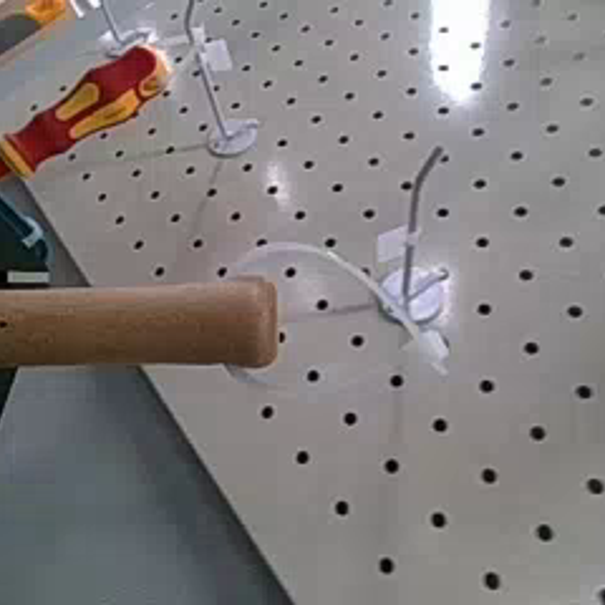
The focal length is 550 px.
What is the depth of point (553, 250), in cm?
27.8
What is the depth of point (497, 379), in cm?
25.2
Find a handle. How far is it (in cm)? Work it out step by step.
Location: (124, 81)
Edges: (13, 167), (159, 56)
Size in the image = √((159 - 13)² + (167 - 56)²) = 183 px
Actual size ≈ 9.7 cm
Distance from the camera = focal length × actual size / size in the image = 550 × 9.7 / 183 = 29.2 cm
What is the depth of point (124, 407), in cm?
32.1
